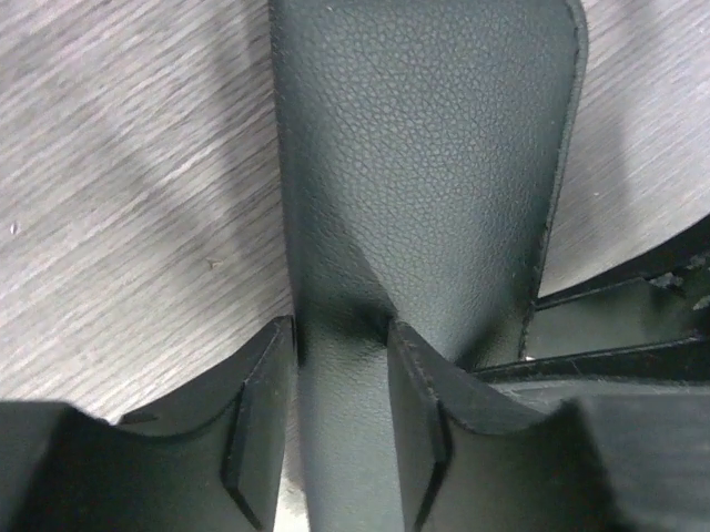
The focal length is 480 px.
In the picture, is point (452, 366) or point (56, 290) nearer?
point (452, 366)

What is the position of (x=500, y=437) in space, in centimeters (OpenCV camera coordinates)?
(1.3, 1.6, 4.4)

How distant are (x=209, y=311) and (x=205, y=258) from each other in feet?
0.063

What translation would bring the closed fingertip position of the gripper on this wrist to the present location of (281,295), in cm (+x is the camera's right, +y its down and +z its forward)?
(-2.0, -0.9, 1.5)

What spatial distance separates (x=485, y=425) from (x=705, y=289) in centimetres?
13.3

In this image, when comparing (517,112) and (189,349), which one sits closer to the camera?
(517,112)

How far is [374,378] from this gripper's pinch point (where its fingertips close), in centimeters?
2.4

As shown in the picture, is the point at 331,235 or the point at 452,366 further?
the point at 331,235

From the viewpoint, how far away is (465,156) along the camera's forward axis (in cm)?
13.8

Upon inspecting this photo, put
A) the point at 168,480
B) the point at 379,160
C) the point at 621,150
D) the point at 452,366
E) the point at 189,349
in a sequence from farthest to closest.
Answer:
the point at 621,150
the point at 189,349
the point at 379,160
the point at 452,366
the point at 168,480

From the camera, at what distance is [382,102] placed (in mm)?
125

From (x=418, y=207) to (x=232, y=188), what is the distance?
0.056 m

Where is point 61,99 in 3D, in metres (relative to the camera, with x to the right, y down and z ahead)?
(-0.074, -0.042, 0.118)

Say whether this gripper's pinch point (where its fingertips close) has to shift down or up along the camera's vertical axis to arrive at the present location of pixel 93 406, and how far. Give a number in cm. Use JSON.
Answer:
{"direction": "down", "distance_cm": 2.8}

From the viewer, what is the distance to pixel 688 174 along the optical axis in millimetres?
212

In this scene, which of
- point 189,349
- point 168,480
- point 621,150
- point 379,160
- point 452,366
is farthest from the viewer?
point 621,150

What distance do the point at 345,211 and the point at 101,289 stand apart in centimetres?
7.7

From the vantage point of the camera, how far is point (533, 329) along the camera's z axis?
186 millimetres

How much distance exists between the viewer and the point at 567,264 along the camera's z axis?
0.208 metres

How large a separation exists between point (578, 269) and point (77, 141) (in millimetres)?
196

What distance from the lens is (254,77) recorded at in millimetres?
132

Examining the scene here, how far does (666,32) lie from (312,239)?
15.3 centimetres

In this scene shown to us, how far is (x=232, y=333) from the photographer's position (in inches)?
6.43

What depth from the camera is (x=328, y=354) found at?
15.2 centimetres

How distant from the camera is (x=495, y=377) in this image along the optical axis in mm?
162

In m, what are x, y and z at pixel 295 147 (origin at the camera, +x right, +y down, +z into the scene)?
(-0.016, -0.032, 0.128)

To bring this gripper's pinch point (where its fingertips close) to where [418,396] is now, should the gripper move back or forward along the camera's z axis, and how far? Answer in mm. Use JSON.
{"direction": "back", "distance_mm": 63}
